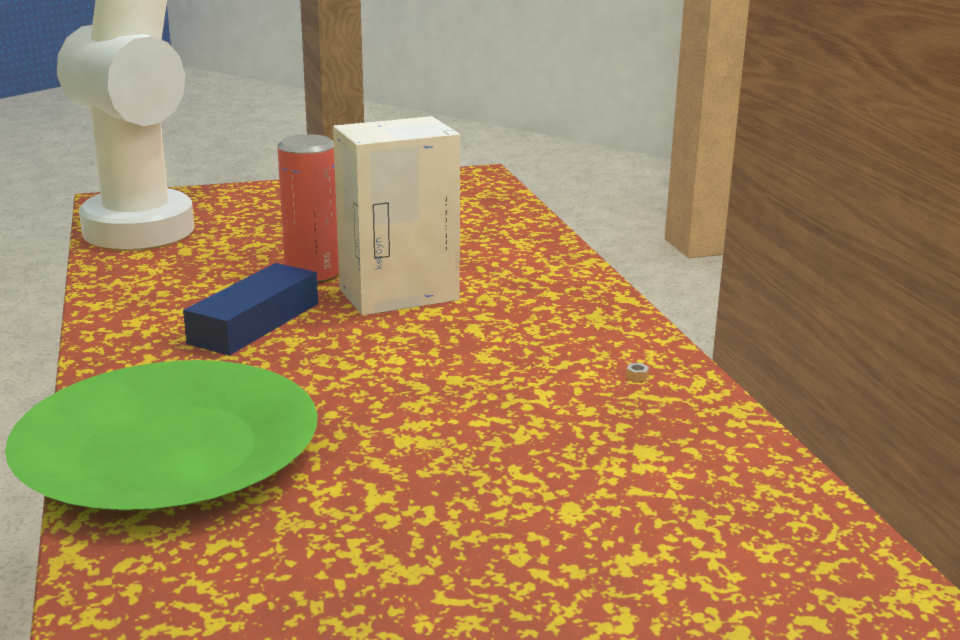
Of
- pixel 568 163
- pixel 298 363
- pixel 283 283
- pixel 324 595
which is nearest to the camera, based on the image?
pixel 324 595

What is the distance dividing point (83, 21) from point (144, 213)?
3950 millimetres

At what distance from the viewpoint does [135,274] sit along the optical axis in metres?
1.118

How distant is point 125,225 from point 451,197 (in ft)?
1.176

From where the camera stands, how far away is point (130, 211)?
118.0 cm

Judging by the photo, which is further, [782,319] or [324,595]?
[782,319]

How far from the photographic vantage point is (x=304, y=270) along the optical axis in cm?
104.7

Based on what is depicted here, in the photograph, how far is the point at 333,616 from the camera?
0.650 meters

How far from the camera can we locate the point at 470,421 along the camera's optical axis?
0.858 meters

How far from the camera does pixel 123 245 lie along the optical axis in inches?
46.04

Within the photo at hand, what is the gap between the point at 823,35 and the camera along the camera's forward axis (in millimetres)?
1347

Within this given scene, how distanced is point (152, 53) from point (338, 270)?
279 mm

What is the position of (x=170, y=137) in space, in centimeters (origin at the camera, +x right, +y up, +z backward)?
(-108.1, 63.8, -403.0)

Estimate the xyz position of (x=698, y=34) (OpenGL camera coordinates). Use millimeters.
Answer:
(533, 696, -2814)

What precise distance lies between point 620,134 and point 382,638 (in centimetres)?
344.7

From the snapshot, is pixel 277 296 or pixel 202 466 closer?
pixel 202 466

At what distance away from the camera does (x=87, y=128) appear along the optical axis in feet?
13.545
